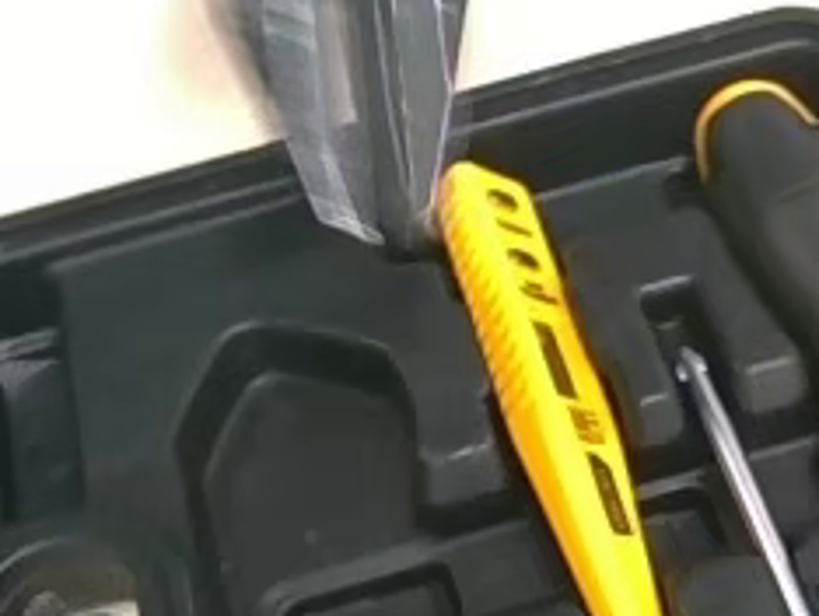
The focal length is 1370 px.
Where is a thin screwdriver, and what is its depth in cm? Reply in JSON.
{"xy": [554, 411], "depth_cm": 21.7}
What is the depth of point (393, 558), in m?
0.224
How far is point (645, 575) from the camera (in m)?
0.208
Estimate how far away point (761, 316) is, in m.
0.232
